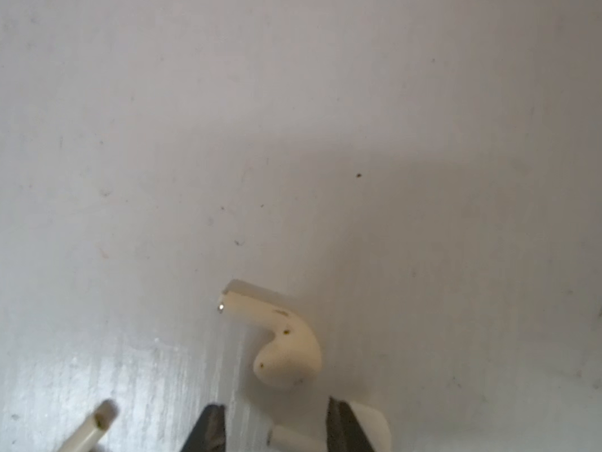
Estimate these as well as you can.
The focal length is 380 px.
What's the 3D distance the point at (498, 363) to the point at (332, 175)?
approx. 0.070 m

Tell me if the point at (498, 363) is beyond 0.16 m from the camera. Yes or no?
no

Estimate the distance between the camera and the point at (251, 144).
approx. 0.106 m

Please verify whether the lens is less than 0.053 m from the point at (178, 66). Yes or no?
no

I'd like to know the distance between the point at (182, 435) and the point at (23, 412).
approx. 0.046 m

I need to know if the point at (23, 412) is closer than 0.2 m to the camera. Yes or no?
yes

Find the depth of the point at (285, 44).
approx. 0.105 m

